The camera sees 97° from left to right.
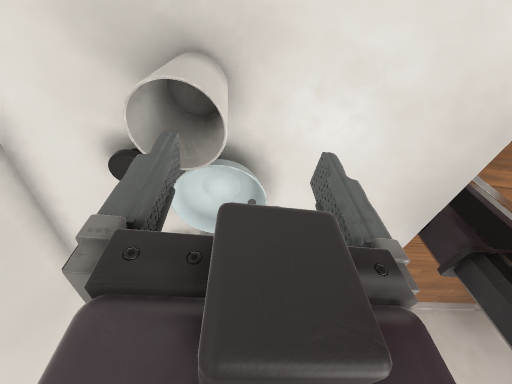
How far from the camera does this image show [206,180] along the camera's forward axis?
329 millimetres

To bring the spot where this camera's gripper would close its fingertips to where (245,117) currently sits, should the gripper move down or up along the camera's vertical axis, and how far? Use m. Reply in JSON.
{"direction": "up", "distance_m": 0.069}

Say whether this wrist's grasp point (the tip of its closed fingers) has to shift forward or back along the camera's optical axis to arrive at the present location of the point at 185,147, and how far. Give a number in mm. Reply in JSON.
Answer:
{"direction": "forward", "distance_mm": 60}

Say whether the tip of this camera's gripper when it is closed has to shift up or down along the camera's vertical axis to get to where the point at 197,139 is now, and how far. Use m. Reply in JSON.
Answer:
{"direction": "up", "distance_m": 0.031}

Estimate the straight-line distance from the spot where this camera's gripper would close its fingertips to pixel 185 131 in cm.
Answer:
11.3

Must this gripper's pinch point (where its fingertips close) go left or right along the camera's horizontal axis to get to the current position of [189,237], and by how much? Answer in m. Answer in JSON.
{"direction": "left", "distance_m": 0.017}

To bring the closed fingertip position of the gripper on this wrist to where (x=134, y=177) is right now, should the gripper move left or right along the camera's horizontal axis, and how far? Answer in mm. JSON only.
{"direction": "left", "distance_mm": 52}

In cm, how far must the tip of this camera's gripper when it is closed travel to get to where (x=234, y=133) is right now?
14.4

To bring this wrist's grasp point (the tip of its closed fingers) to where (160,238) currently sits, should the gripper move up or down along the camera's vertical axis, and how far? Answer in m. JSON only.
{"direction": "down", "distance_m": 0.037}

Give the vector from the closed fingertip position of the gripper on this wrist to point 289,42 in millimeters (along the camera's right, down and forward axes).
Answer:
(38, -128, 69)

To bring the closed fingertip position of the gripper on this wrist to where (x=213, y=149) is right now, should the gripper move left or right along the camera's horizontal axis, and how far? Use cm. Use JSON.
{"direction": "left", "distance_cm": 3.4}

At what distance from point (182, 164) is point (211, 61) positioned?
10.9 cm

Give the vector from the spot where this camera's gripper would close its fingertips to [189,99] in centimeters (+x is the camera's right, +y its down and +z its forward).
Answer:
(-7.0, -8.0, 9.3)

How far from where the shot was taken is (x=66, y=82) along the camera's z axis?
0.791ft

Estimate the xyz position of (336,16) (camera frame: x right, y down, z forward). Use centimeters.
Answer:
(7.6, -16.7, 21.3)

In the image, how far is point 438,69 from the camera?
0.815 feet

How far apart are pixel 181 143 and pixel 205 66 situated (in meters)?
0.07

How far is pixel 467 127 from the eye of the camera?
0.30 meters

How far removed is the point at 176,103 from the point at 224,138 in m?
0.11

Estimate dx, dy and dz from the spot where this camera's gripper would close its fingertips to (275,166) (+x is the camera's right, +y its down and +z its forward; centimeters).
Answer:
(3.2, -1.4, 16.9)
